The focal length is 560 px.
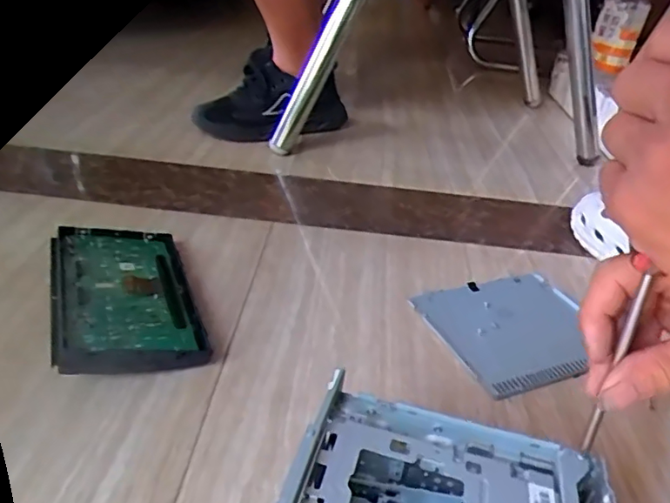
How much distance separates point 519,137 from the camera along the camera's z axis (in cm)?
123.4

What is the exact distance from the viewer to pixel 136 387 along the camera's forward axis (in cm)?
46.2

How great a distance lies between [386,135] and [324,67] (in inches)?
8.09

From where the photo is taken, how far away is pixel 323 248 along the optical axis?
0.671 metres

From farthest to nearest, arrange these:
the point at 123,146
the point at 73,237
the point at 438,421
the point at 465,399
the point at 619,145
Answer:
the point at 123,146
the point at 73,237
the point at 465,399
the point at 438,421
the point at 619,145

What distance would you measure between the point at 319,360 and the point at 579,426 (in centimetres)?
22.9

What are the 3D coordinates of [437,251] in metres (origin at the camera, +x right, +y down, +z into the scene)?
(0.124, -0.001, 0.685)

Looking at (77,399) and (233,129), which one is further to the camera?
(233,129)

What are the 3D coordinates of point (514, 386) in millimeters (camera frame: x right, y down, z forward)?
(161, 121, 505)

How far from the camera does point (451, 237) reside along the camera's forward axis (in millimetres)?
729

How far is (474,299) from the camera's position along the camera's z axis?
609 millimetres

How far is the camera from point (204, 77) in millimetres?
927

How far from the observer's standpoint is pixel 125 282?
521 millimetres

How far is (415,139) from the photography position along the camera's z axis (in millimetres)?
987

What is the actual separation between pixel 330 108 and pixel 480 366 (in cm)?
53.3

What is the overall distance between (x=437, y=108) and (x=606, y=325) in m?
0.947

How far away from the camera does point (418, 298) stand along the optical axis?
604mm

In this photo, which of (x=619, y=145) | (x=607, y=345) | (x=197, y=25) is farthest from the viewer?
(x=197, y=25)

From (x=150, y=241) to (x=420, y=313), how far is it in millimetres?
293

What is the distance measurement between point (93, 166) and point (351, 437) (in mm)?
575

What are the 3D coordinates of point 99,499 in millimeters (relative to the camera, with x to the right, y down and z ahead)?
(-156, 164, 375)

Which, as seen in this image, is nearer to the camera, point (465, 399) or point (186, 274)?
point (465, 399)
